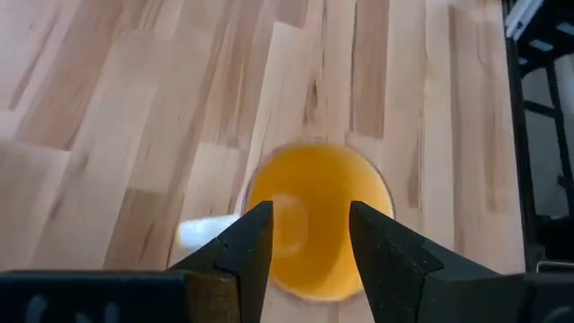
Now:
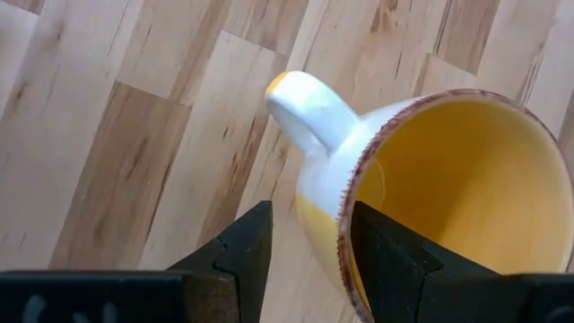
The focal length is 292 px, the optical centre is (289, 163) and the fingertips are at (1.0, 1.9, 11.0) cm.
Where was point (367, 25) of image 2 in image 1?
[299, 122]
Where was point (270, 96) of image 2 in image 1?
[239, 181]
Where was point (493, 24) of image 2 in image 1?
[385, 105]
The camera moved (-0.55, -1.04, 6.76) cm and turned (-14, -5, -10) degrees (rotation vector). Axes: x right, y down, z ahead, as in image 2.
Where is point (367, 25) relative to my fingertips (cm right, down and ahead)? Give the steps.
Same point in image 1: (299, 122)
Lens distortion: small
Without the rotation = (299, 122) rotated by (14, 5, 10) degrees = (340, 50)
Disparity in x = 340 − 367 = -27 px
Pixels from centre = 340 − 289 = 51 px
Depth = (focal length × move right − pixels from centre × move ahead) ÷ disparity = (292 × (-0.55) − 51 × 6.76) ÷ (-27) = (-160.6 − 344.76) ÷ (-27) = -505.36 ÷ (-27) = 18.7 cm
Right of the camera ≈ 5.1 cm
Down from the camera ≈ -9.0 cm
Offset = (right, down, depth) − fingertips = (5.1, -9.0, 18.7) − (1.0, 1.9, 11.0) = (4.1, -10.9, 7.7) cm
If I closed now, would that point be between the fingertips? no
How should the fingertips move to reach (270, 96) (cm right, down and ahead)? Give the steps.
Same point in image 1: (239, 181)
Lens distortion: small
Without the rotation = (239, 181) rotated by (14, 5, 10) degrees = (268, 103)
Disparity in y = 103 − 96 = 7 px, too small to triangulate
Estimated depth ≈ 10.5 cm
Right of the camera = (x − centre x) × depth ÷ focal length = (270 − 289) × 10.5 ÷ 292 = -0.7 cm
Down from the camera = (y − centre y) × depth ÷ focal length = (96 − 163) × 10.5 ÷ 292 = -2.4 cm
Offset = (right, down, depth) − fingertips = (-0.7, -2.4, 10.5) − (1.0, 1.9, 11.0) = (-1.7, -4.3, -0.5) cm
If I closed now, would that point be between the fingertips? no
